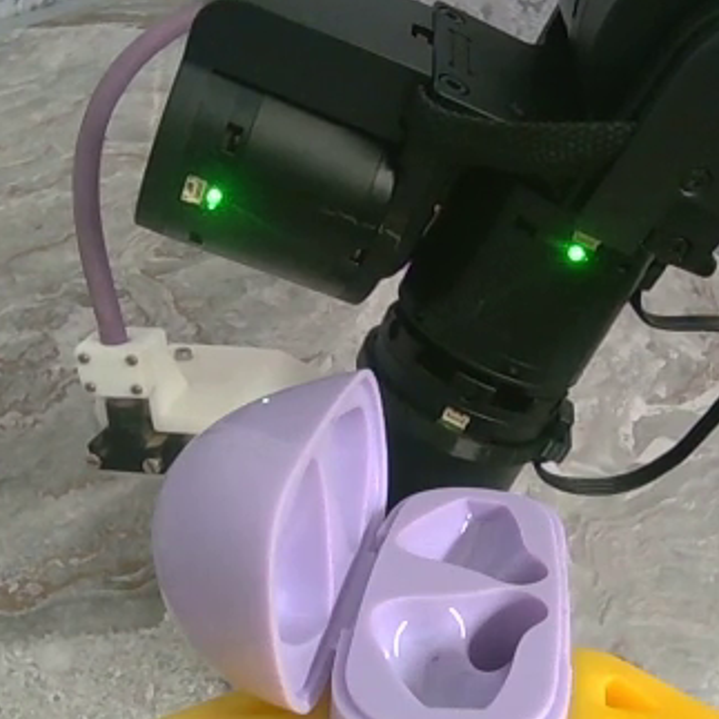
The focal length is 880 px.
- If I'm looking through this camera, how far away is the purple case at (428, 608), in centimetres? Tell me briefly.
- The range from the camera to the purple case at (428, 608) is 7.8 centimetres.
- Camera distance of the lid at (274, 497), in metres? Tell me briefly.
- The z-distance from the camera to the lid at (274, 497) is 0.072 metres.
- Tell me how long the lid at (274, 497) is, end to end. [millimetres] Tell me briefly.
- The overall length of the lid at (274, 497) works out to 28 millimetres.
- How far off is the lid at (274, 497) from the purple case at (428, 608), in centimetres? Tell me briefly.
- The estimated distance from the lid at (274, 497) to the purple case at (428, 608) is 1.7 centimetres.
